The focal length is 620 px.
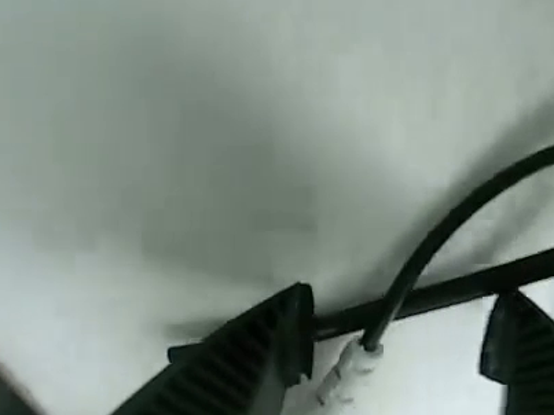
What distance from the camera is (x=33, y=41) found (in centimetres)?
11.4

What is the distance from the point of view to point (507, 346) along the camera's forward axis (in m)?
0.108

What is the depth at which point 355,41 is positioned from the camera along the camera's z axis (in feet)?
0.350

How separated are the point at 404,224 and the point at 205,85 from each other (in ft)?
0.152

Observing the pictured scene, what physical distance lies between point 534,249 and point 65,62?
95mm

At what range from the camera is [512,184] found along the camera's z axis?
113 mm

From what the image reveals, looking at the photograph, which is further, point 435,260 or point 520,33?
point 435,260

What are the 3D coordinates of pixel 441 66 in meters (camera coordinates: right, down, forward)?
(0.029, -0.024, 0.107)

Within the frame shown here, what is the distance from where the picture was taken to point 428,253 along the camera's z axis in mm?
120

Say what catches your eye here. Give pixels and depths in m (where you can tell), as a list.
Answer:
- white two-prong plug [337, 384]: 0.136 m
- black cable [542, 160]

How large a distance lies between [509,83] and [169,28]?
59mm

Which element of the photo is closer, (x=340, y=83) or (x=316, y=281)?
(x=340, y=83)

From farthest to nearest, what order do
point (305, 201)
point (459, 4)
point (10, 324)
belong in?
1. point (10, 324)
2. point (305, 201)
3. point (459, 4)

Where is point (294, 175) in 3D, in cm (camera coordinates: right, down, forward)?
(0.3, -0.6, 12.0)

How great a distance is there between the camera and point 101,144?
0.399ft

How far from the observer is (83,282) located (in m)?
0.138

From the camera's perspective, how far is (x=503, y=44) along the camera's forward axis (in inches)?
4.09

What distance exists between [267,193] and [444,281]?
0.135ft
